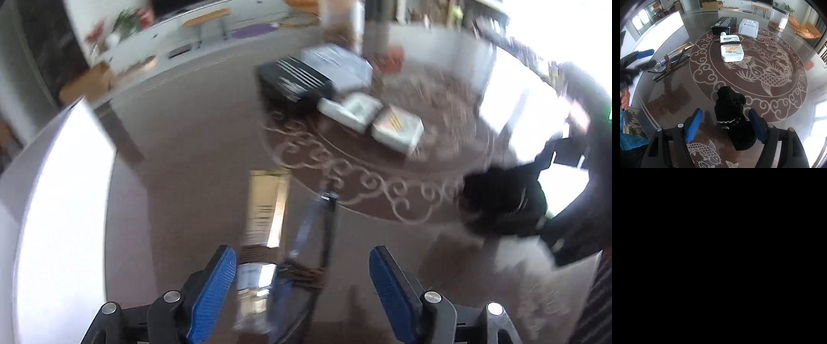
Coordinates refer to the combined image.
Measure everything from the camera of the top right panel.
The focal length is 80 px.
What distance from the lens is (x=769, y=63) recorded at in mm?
168

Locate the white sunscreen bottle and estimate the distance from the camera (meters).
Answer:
(731, 49), 0.165 meters

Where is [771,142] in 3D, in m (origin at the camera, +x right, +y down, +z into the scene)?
(0.040, 0.046, 0.048)

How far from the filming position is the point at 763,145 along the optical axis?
0.11 m

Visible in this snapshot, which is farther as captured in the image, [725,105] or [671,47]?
[671,47]

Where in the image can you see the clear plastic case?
[748, 27]

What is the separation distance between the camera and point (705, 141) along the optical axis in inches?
4.75

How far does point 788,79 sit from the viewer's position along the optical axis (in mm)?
152

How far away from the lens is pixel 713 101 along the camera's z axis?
14.5cm

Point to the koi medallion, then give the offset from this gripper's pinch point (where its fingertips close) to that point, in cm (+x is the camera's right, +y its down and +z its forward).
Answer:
(762, 72), offset (8.3, -7.2, 3.1)

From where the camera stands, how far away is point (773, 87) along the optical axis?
14.7cm

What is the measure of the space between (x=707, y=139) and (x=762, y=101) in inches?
4.93

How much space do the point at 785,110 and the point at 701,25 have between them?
0.41 meters

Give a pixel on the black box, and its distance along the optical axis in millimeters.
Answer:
(723, 25), 181 millimeters

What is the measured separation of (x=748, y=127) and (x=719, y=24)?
26.6 centimetres

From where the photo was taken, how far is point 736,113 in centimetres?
10.7

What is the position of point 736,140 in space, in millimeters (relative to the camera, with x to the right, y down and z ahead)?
(17, 74, 95)

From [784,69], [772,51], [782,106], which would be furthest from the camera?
[772,51]

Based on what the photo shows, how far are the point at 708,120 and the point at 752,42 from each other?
0.23 meters

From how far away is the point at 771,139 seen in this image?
0.05 metres

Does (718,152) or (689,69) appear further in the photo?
(689,69)
